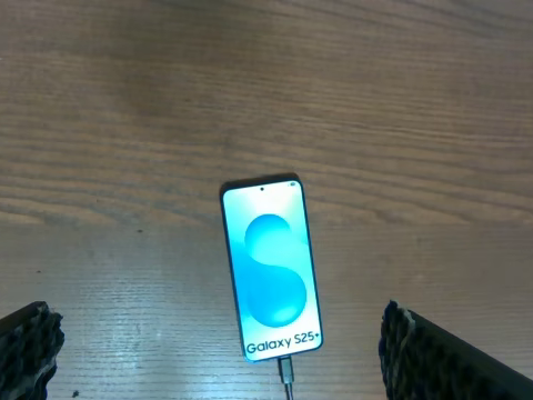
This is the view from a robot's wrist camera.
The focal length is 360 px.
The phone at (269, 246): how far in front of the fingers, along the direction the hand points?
The forward offset of the phone at (269, 246) from the gripper's fingertips along the gripper's pointing direction is 19.8 cm.

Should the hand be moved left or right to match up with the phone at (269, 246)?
The side of the gripper that the phone at (269, 246) is on is the right.

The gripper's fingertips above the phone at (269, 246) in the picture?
No.

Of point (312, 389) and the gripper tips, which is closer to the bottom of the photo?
Point (312, 389) is nearer the bottom of the photo than the gripper tips.

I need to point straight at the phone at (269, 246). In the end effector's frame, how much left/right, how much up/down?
To line the gripper up with the phone at (269, 246) in its own frame, it should move 4.0 cm to the right and 10.4 cm down.

